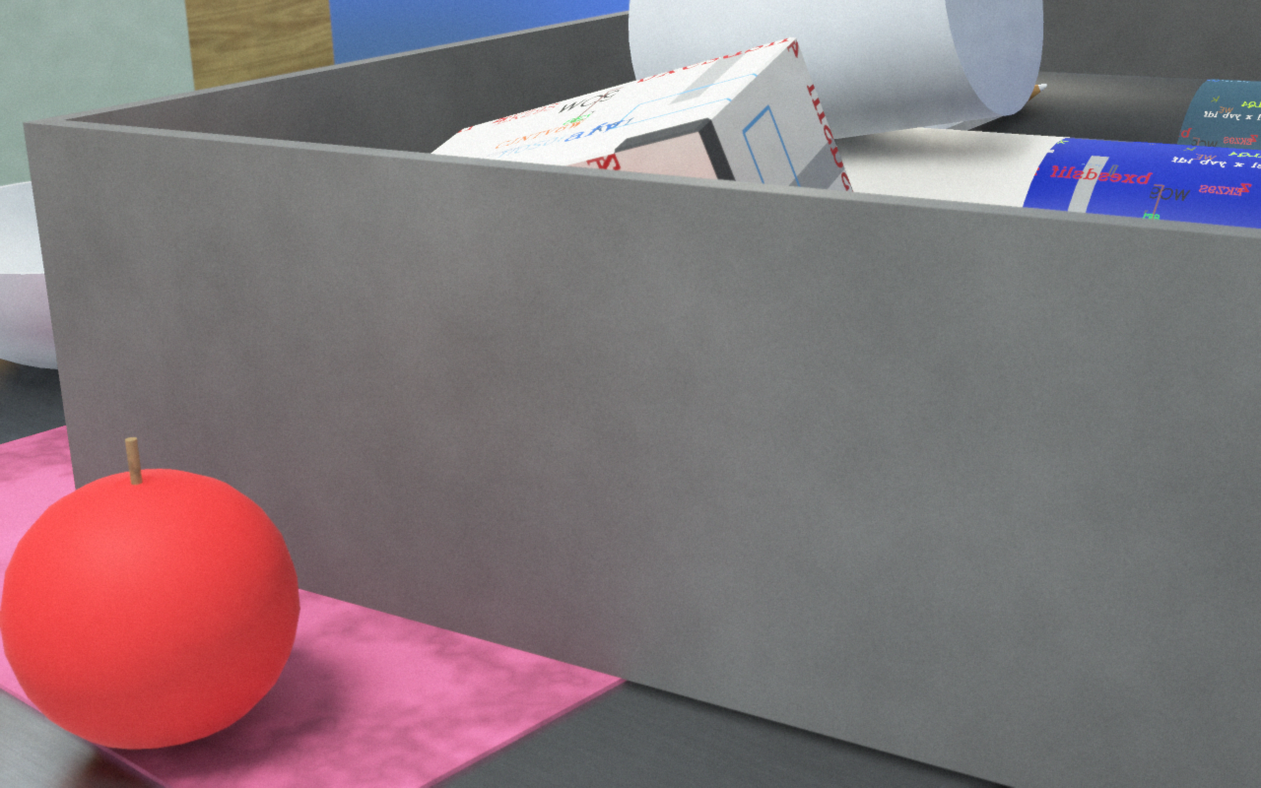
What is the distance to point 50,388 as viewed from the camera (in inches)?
25.29

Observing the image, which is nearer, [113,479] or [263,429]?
[113,479]

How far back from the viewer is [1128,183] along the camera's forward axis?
522mm

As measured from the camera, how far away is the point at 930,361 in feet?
1.105

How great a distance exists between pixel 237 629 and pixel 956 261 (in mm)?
166

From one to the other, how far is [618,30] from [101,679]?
410mm

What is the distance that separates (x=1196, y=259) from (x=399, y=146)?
13.53 inches

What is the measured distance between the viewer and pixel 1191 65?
0.873 meters

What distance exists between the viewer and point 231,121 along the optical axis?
1.713 ft

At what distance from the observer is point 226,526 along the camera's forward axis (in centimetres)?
36.6

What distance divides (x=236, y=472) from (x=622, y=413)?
0.131m

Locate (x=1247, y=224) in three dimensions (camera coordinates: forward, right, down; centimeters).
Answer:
(49.7, 17.9, -4.9)

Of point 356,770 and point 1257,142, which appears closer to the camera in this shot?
point 356,770

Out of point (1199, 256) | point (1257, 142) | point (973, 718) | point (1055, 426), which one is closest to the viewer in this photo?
point (1199, 256)

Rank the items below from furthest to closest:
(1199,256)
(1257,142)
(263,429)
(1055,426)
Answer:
(1257,142) → (263,429) → (1055,426) → (1199,256)

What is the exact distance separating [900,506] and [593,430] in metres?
0.076

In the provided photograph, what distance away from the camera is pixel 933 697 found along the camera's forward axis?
358 millimetres

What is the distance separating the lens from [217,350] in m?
0.451

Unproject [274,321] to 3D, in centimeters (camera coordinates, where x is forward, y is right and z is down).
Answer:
(43.6, -9.1, -1.8)

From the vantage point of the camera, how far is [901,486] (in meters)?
0.348

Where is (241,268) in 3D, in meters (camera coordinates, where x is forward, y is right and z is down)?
(0.437, -0.099, -0.032)

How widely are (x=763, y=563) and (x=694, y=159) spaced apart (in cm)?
10.9
